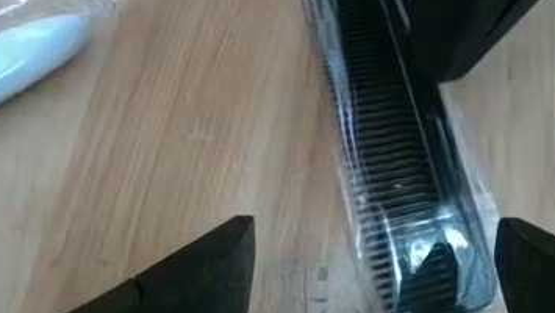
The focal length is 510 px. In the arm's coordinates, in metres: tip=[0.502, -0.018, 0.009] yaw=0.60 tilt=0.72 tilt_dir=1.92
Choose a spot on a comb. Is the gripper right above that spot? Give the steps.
Comb: at (416, 218)
Where the gripper would land: (358, 246)
Error right in the image ~ 0.015 m
Error up in the image ~ 0.006 m
Image right, in the arm's axes = (cos(yaw), sin(yaw)) = (cos(0.60), sin(0.60)) = (0.825, 0.565)
Image up, in the arm's axes = (-sin(yaw), cos(yaw)) = (-0.565, 0.825)
Move = error right * image right + error up * image up = 0.015 * (0.825, 0.565) + 0.006 * (-0.565, 0.825) = (0.009, 0.013) m
Target = tip + move = (0.502, -0.018) + (0.009, 0.013) = (0.511, -0.005) m
Distance to move = sqrt(0.009**2 + 0.013**2) = 0.016 m
Lined up (within 0.02 m)? 0.016 < 0.02, so yes
